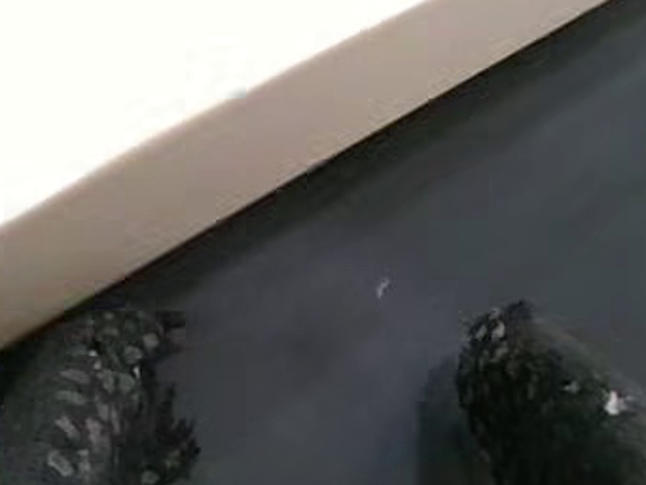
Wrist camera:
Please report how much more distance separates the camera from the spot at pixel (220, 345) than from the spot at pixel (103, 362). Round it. Approximately 3cm.
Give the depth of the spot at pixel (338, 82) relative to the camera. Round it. Approximately 10cm.
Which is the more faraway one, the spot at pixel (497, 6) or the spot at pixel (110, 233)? The spot at pixel (497, 6).
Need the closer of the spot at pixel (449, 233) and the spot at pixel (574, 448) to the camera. The spot at pixel (574, 448).
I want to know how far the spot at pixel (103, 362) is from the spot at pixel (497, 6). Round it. Approximately 8cm.
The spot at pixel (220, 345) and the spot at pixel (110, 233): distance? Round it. Approximately 3cm.
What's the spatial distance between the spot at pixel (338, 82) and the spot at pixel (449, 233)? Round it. Approximately 4cm.
